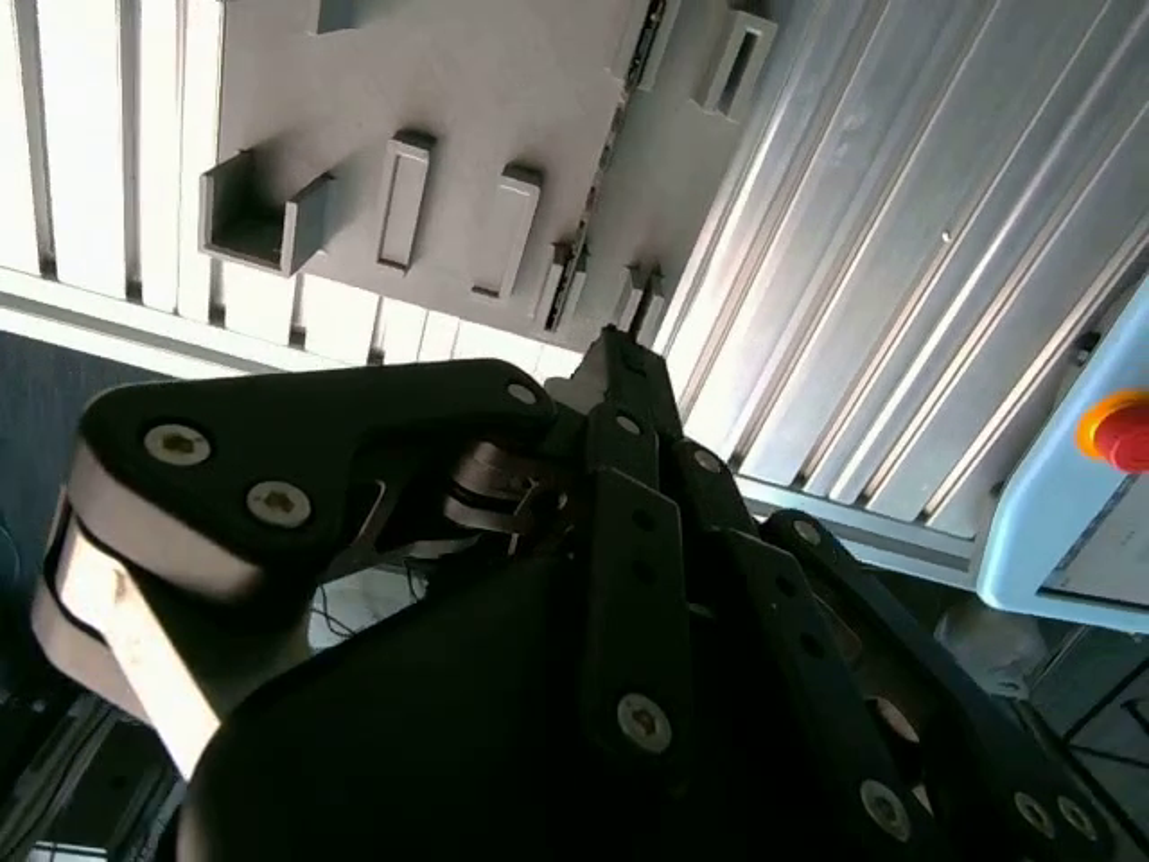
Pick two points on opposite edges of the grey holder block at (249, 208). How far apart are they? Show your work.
Real span: about 5.0 cm
Endpoints: (202, 196), (325, 228)
Apparent span = sqrt((325 - 202)^2 + (228 - 196)^2) = 127 px
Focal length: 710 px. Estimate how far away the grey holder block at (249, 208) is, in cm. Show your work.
Depth = focal length * real span / apparent span = 710 * 5.0 / 127 = 28.0 cm
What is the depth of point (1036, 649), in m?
1.503
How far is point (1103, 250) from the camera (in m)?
0.320
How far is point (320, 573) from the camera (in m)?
0.075
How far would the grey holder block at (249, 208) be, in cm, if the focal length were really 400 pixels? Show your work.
Depth = focal length * real span / apparent span = 400 * 5.0 / 127 = 15.7 cm
